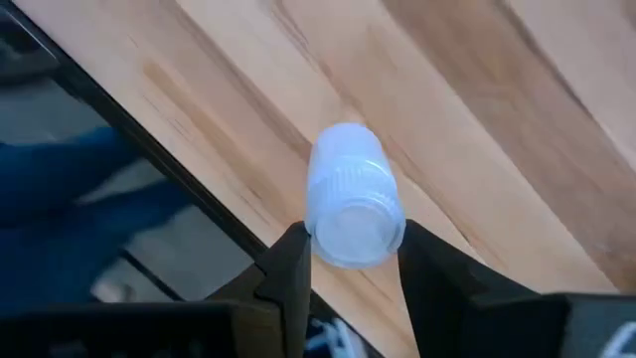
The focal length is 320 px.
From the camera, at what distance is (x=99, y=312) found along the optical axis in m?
0.035

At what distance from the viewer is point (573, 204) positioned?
0.634 ft

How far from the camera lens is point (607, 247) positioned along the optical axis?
19.9cm

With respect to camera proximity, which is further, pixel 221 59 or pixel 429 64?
pixel 221 59

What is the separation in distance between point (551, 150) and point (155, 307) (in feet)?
0.698

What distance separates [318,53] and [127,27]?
0.134 m

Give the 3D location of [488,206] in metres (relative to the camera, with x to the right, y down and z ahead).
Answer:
(0.106, 0.017, 0.207)

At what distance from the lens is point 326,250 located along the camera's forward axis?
10.0 centimetres

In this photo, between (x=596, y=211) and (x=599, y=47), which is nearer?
(x=599, y=47)

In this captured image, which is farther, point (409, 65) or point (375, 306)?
point (375, 306)

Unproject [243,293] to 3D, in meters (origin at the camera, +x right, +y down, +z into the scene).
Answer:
(-0.015, 0.021, 0.060)

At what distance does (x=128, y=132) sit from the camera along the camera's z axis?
24.7cm

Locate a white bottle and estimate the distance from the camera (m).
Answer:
(350,199), 0.094 m

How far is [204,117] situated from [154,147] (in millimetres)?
54

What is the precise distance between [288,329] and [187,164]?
0.697ft

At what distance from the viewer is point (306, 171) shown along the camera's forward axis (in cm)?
22.9

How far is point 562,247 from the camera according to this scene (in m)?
0.206

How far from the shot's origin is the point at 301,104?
0.208 meters
